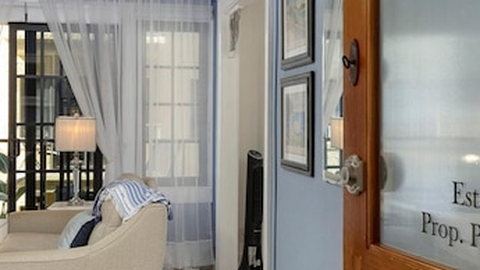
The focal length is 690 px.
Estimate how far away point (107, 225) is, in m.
3.847
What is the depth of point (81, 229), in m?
3.958
